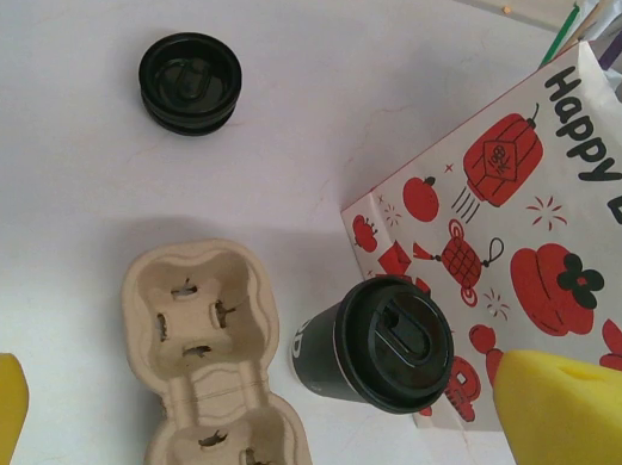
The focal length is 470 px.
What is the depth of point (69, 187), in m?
0.38
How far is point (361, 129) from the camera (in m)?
0.53
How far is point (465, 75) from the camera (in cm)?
63.9
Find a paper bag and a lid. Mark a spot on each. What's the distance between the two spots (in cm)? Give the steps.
Paper bag: at (490, 191), depth: about 30.3 cm
Lid: at (394, 328), depth: about 29.9 cm
Gap in the image plane: about 10.8 cm
Depth gap = 30.3 - 29.9 = 0.4 cm
Total distance = sqrt(gap in the image plane^2 + depth gap^2) = sqrt(10.8^2 + 0.4^2) = 10.8 cm
